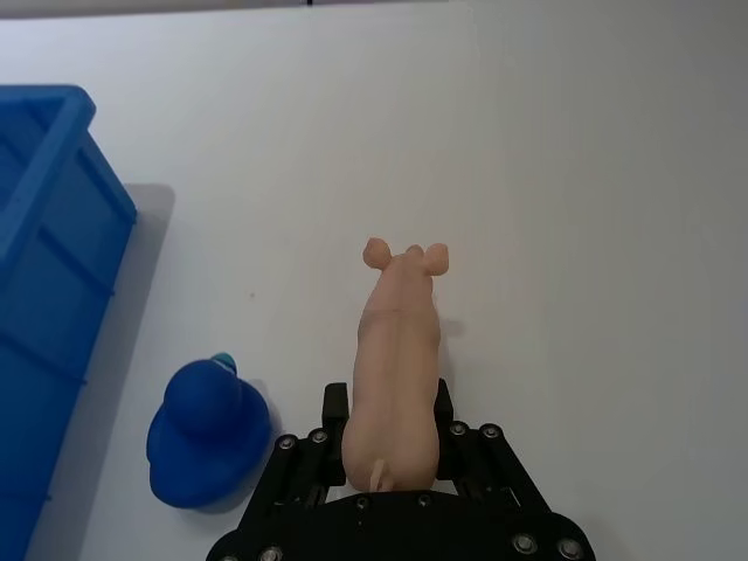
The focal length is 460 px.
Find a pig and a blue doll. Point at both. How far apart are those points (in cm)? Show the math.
Pig: pixel (396, 352), depth ≈ 15.3 cm
Blue doll: pixel (212, 436), depth ≈ 16.1 cm
Difference across the image ≈ 7.1 cm
Depth difference = 16.1 − 15.3 = 0.8 cm
Total distance = √(difference across the image² + depth difference²) = √(7.1² + 0.8²) = 7.1 cm
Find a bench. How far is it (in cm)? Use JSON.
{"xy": [584, 175], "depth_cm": 27.2}
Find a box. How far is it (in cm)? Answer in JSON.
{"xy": [47, 234], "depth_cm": 18.5}
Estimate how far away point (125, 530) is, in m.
0.175
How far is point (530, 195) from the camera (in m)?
0.264
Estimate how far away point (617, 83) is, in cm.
32.1
